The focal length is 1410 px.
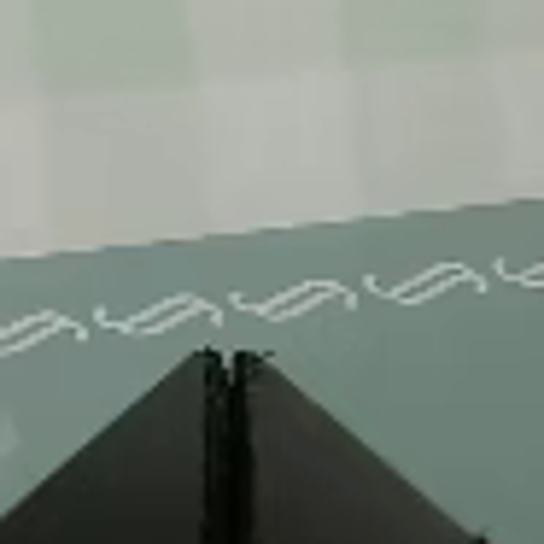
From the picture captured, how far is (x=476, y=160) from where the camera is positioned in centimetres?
36.6

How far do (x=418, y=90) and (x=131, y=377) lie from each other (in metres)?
0.104

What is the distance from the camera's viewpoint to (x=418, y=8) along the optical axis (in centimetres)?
36.3

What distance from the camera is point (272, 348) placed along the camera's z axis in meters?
0.359

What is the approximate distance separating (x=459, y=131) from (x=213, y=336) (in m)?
0.083

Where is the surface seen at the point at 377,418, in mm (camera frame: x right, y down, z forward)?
(27, 37, 364)

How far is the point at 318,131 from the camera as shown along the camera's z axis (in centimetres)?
36.0

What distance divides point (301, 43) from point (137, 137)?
49 mm

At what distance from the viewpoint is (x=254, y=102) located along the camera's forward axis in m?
0.357

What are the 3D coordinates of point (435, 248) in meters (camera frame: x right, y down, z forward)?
(0.042, -0.006, 0.365)

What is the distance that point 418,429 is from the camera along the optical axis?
36.6cm

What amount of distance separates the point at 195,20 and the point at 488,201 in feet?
0.292

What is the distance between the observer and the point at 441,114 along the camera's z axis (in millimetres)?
364

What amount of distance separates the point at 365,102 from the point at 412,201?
2.8 centimetres

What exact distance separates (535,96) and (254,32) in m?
0.076

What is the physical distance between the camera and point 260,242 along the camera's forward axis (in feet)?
1.175

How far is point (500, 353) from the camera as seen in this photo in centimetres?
36.8

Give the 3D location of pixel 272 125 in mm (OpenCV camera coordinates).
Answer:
(0, -37, 358)
